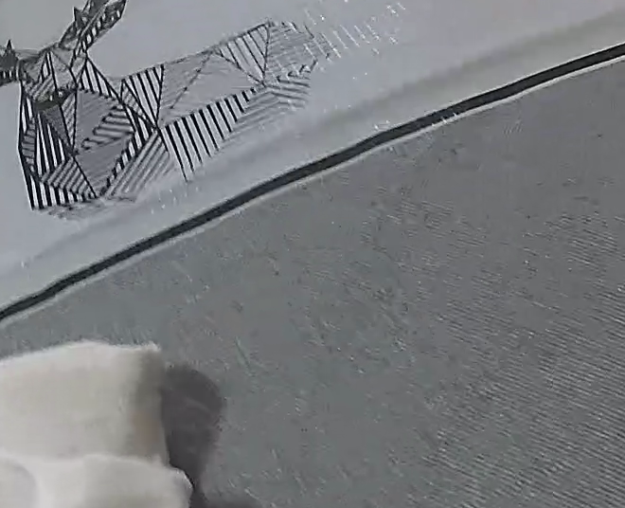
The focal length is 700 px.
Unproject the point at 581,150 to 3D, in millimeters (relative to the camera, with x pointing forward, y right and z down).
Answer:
(203, 82, -34)

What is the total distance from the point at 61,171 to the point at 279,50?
93mm

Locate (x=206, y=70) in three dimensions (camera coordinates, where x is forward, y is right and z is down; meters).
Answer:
(0.261, -0.037, -0.070)

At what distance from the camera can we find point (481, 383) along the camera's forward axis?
0.170 meters

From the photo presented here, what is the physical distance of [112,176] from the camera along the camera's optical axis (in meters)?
0.243

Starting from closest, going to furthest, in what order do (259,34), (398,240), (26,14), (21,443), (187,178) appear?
1. (21,443)
2. (398,240)
3. (187,178)
4. (259,34)
5. (26,14)

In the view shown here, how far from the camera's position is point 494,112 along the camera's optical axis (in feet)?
0.714

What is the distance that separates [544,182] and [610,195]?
20 mm

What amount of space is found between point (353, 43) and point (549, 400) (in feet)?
0.475

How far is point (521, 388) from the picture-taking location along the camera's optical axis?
0.549 feet

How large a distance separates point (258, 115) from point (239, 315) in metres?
0.078

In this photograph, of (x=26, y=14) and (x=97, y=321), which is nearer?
(x=97, y=321)

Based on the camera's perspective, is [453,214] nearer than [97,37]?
Yes

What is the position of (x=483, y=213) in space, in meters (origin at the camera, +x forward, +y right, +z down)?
(0.198, 0.049, -0.013)

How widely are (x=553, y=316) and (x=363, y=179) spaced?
2.77 inches

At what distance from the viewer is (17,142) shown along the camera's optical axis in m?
0.270

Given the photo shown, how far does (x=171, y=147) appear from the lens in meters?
0.243

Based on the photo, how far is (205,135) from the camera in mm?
242

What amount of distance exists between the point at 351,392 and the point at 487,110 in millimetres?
102

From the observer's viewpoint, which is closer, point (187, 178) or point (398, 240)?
point (398, 240)

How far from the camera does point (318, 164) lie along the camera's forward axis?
0.726 ft

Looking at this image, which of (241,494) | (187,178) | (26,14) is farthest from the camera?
(26,14)

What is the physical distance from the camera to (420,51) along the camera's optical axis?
24.0 centimetres
